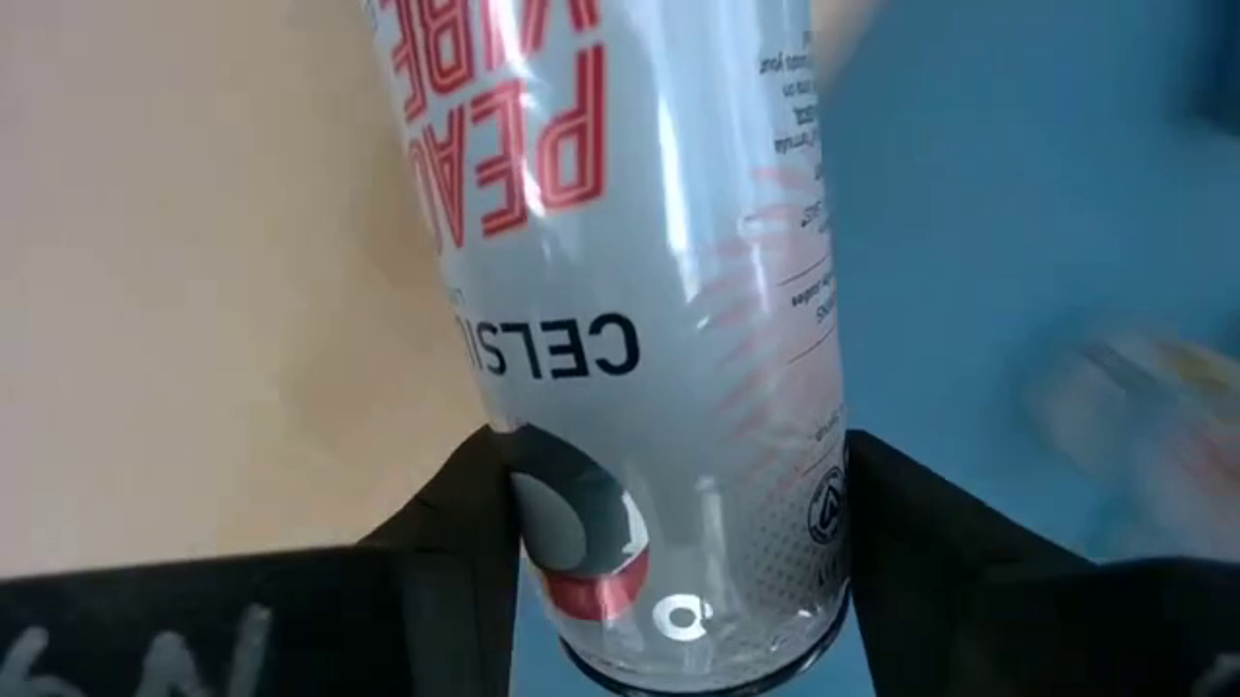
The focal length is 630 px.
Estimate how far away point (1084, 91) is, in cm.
19.3
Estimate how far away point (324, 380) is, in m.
0.129
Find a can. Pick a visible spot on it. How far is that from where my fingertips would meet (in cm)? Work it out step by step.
Where the fingertips would meet: at (689, 457), depth ≈ 10.9 cm
Can: at (609, 119), depth ≈ 6.6 cm
Forward = object depth - fingertip depth = 6.6 - 10.9 = -4.3 cm
Right of the fingertips ≈ -1.3 cm
Down from the fingertips ≈ -4.3 cm
Total distance = √(forward² + right² + down²) = √((-4.3)² + (-1.3)² + (-4.3)²) = 6.2 cm
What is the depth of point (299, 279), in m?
0.121
